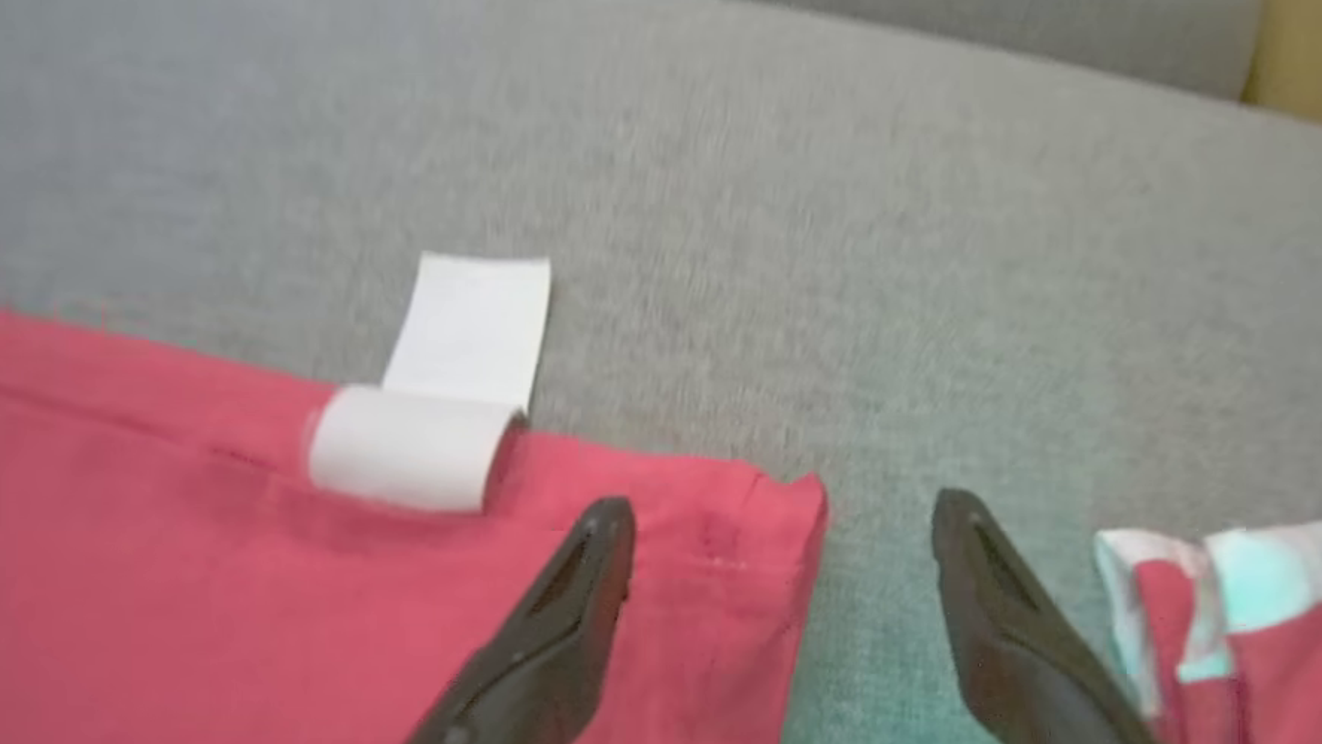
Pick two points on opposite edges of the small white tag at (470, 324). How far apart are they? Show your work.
True size ≈ 2.6 cm
Opposite edges: (407, 314), (542, 337)
Size in pixels = √((542 − 407)² + (337 − 314)²) = 137 px
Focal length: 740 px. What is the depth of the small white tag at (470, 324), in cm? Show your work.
Depth = focal length × true size / size in pixels = 740 × 2.6 / 137 = 14.0 cm
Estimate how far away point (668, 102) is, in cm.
18.1
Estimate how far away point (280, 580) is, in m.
0.109
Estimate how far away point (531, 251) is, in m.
0.151
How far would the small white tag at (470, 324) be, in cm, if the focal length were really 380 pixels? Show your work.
Depth = focal length × true size / size in pixels = 380 × 2.6 / 137 = 7.2 cm
